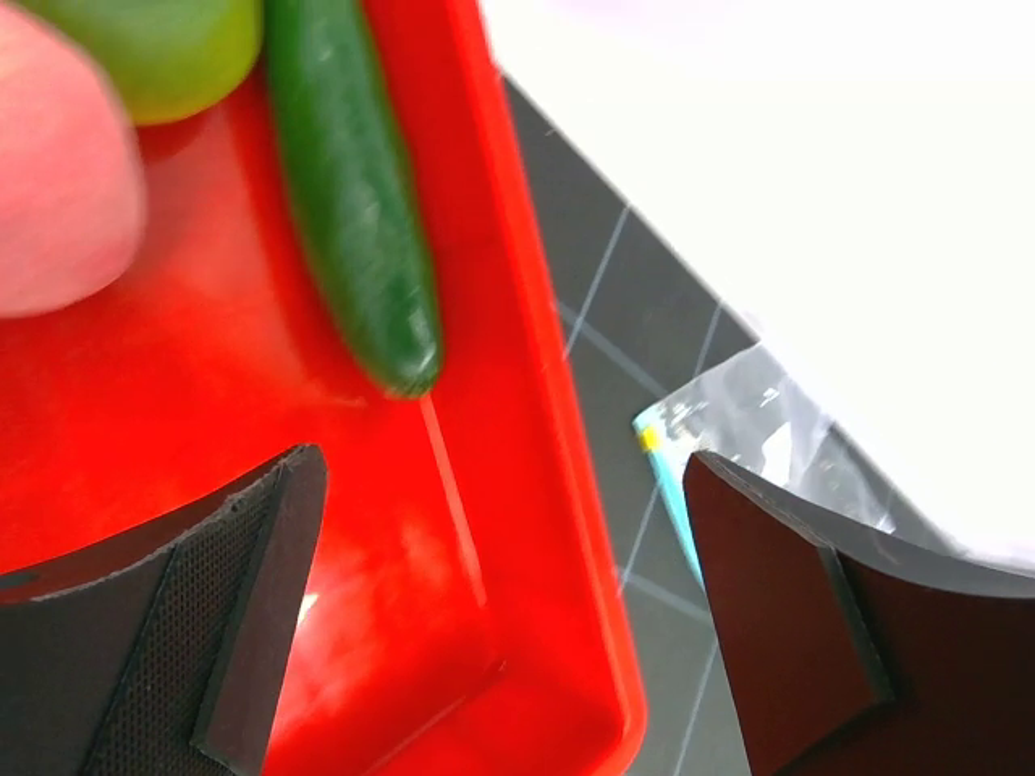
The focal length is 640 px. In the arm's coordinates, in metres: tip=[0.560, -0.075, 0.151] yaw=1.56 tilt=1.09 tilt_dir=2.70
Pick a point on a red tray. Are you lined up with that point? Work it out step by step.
Red tray: pixel (464, 647)
Where the gripper would land if lowered vertically: (299, 452)
Gap right in the picture ~ 0.081 m
Gap up in the picture ~ -0.093 m
Picture right, in the arm's axes = (cos(yaw), sin(yaw)) = (cos(1.56), sin(1.56)) = (0.011, 1.000)
Picture up, in the arm's axes = (-sin(yaw), cos(yaw)) = (-1.000, 0.011)
Move = gap right * picture right + gap up * picture up = 0.081 * (0.011, 1.000) + (-0.093) * (-1.000, 0.011) = (0.094, 0.080) m
New position = tip + move = (0.560, -0.075) + (0.094, 0.080) = (0.654, 0.005) m
Distance to move = sqrt(0.094**2 + 0.080**2) = 0.123 m
Lined up (within 0.02 m)? 0.123 >= 0.02, so no
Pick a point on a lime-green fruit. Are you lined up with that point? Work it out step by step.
Lime-green fruit: pixel (173, 57)
Where the gripper would land if lowered vertically: (299, 452)
Gap right in the picture ~ -0.059 m
Gap up in the picture ~ 0.113 m
Picture right, in the arm's axes = (cos(yaw), sin(yaw)) = (cos(1.56), sin(1.56)) = (0.011, 1.000)
Picture up, in the arm's axes = (-sin(yaw), cos(yaw)) = (-1.000, 0.011)
Move = gap right * picture right + gap up * picture up = -0.059 * (0.011, 1.000) + 0.113 * (-1.000, 0.011) = (-0.114, -0.058) m
New position = tip + move = (0.560, -0.075) + (-0.114, -0.058) = (0.446, -0.133) m
Distance to move = sqrt((-0.114)**2 + (-0.058)**2) = 0.128 m
Lined up (within 0.02 m)? 0.128 >= 0.02, so no
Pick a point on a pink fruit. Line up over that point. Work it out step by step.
Pink fruit: pixel (70, 157)
Where the gripper would land if lowered vertically: (299, 452)
Gap right in the picture ~ -0.082 m
Gap up in the picture ~ 0.075 m
Picture right, in the arm's axes = (cos(yaw), sin(yaw)) = (cos(1.56), sin(1.56)) = (0.011, 1.000)
Picture up, in the arm's axes = (-sin(yaw), cos(yaw)) = (-1.000, 0.011)
Move = gap right * picture right + gap up * picture up = -0.082 * (0.011, 1.000) + 0.075 * (-1.000, 0.011) = (-0.076, -0.081) m
New position = tip + move = (0.560, -0.075) + (-0.076, -0.081) = (0.484, -0.156) m
Distance to move = sqrt((-0.076)**2 + (-0.081)**2) = 0.111 m
Lined up before moving (within 0.02 m)? 0.111 >= 0.02, so no
